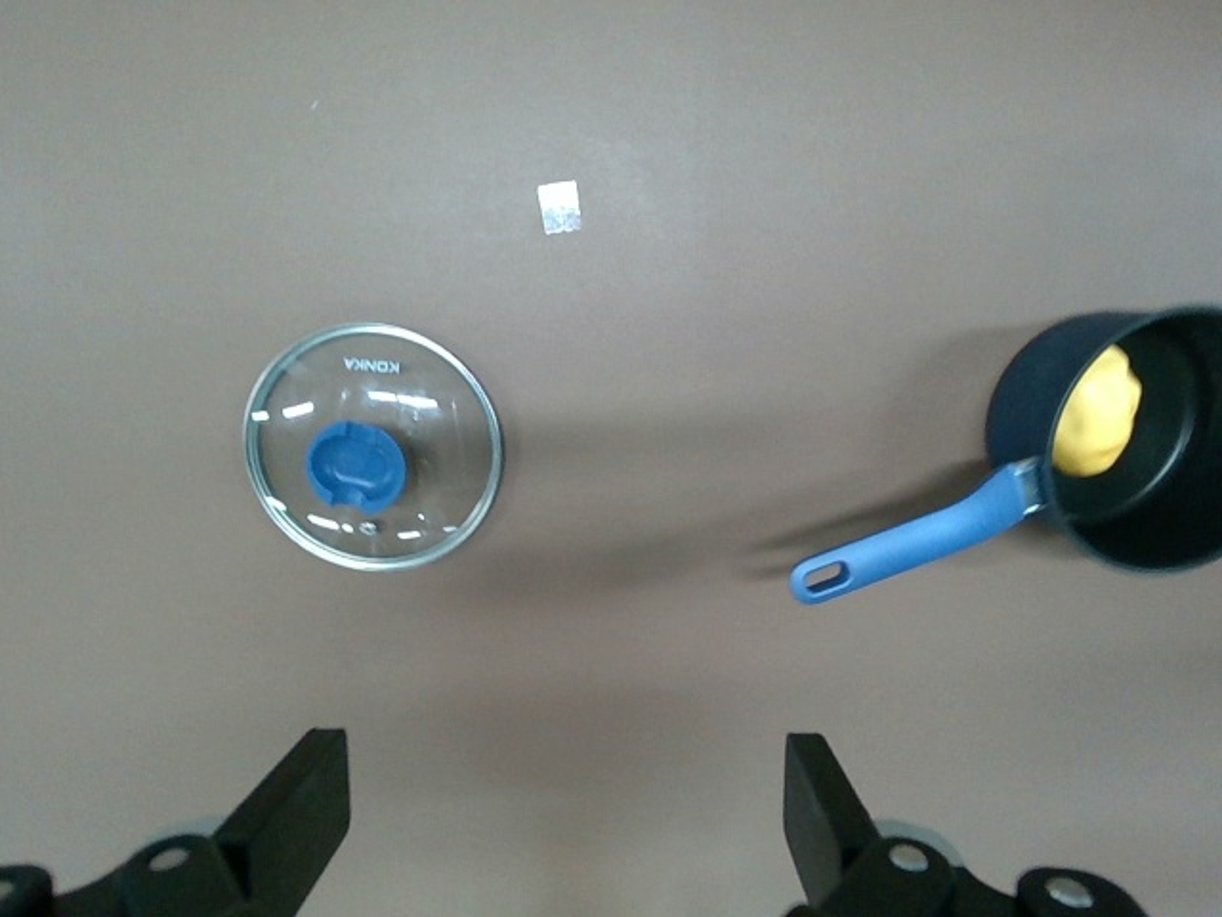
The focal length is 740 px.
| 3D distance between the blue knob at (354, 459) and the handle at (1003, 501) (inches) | 15.8 |
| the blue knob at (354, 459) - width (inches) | 2.4 |
